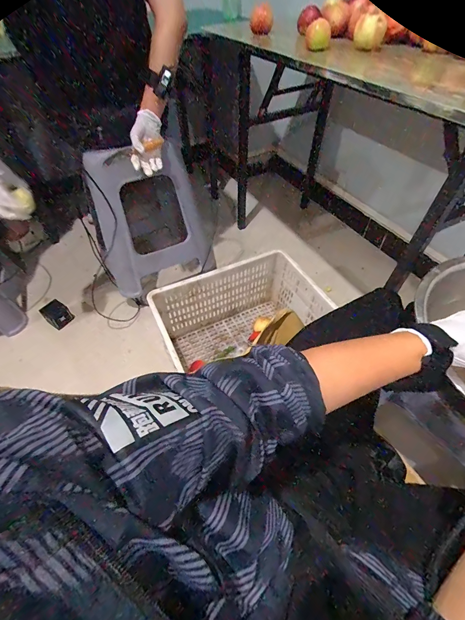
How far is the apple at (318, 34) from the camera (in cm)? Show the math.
Endpoints: (318, 17), (318, 52)
Physical size ~ 8.3 cm
Apparent size = 52 - 17 = 35 px
Focal length ~ 300 px
Depth = focal length * physical size / apparent size = 300 * 8.3 / 35 = 71.1 cm
